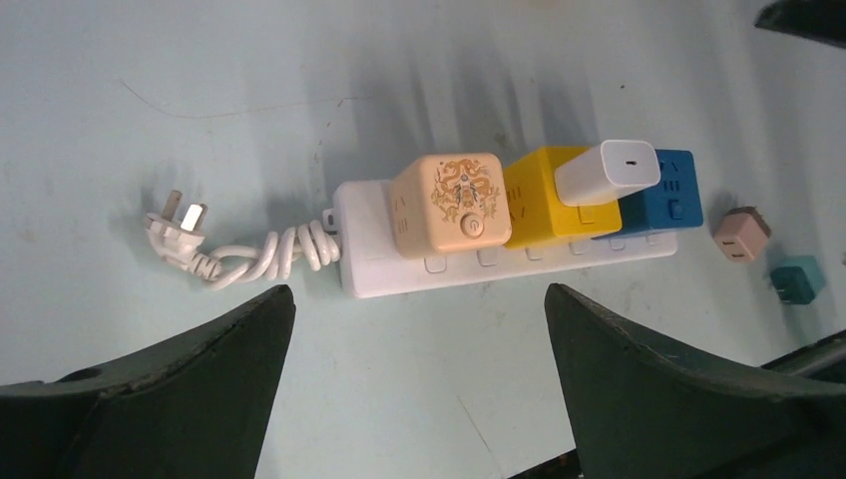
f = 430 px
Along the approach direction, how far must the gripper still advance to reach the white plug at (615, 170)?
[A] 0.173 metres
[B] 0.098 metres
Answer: B
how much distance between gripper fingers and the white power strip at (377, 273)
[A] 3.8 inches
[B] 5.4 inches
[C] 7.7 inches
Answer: B
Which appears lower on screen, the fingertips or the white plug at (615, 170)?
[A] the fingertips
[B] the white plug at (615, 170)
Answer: A
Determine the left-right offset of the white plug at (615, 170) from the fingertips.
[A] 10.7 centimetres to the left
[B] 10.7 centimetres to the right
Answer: B
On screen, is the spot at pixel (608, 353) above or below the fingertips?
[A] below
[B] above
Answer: A
